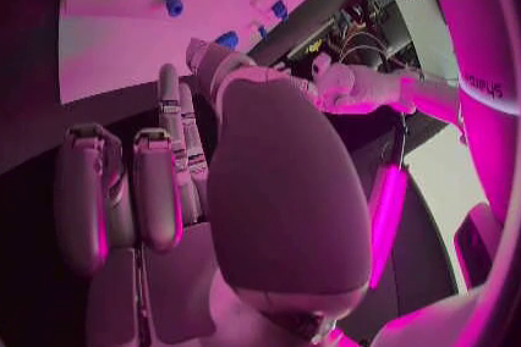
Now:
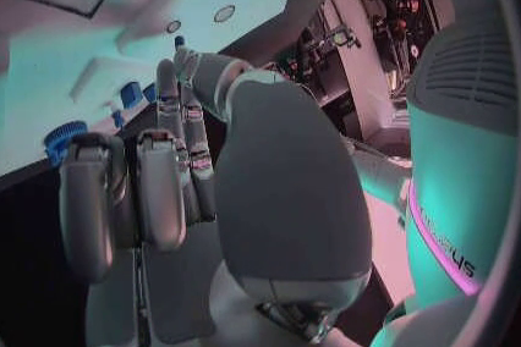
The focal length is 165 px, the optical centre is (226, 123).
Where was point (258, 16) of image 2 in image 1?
out of view
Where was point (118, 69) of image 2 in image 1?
out of view
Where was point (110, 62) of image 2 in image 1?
out of view
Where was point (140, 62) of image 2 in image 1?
out of view
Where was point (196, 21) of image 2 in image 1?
out of view
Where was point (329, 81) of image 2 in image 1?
[391, 32]
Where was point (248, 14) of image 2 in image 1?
out of view
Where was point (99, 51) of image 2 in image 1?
out of view
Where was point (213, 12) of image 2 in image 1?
out of view
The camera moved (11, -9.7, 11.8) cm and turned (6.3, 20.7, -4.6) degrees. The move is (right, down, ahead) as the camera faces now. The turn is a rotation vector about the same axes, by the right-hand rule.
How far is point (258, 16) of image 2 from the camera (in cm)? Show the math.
In image 1: out of view, so can't triangulate
Depth by eye ≈ 20.1 cm
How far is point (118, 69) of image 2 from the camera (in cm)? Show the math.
In image 1: out of view, so can't triangulate
Depth by eye ≈ 12.8 cm
